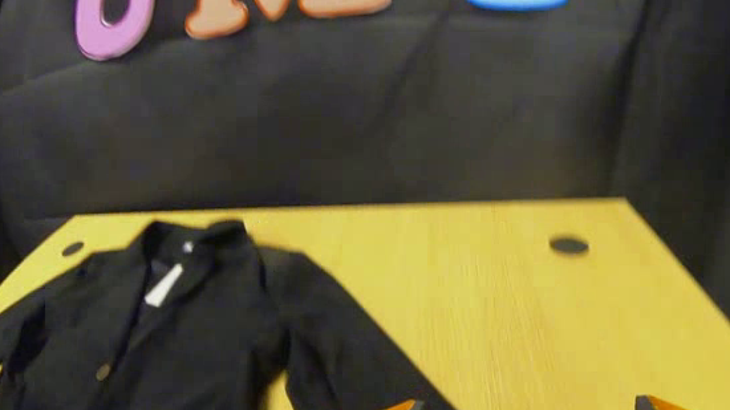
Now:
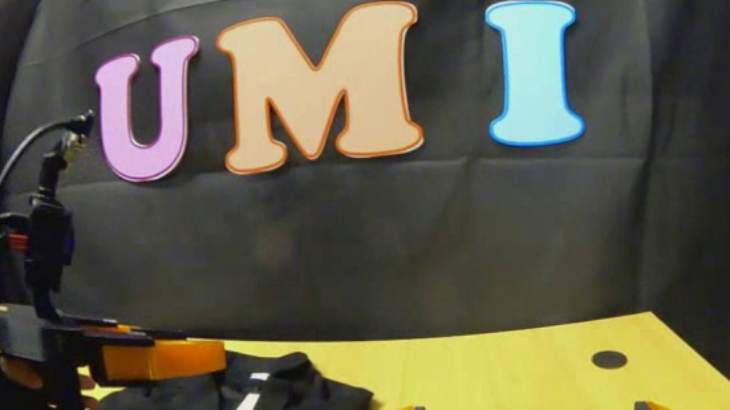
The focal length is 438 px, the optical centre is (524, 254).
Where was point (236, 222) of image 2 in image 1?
[192, 90]
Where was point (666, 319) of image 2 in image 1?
[641, 210]
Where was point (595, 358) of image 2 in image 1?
[553, 243]
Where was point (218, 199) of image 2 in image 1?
[176, 68]
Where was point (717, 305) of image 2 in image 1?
[697, 208]
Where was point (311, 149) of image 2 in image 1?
[272, 8]
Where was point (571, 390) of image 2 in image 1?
[521, 276]
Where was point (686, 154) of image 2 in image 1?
[681, 39]
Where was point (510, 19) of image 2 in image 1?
out of view
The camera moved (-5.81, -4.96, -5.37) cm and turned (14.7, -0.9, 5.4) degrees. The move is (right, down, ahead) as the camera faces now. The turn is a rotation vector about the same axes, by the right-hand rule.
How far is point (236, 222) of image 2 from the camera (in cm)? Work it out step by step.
In image 1: (192, 90)
Lens distortion: too large to triangulate
Estimated depth ≈ 63.4 cm
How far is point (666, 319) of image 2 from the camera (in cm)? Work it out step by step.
In image 1: (641, 210)
Lens distortion: too large to triangulate
Estimated depth ≈ 83.5 cm
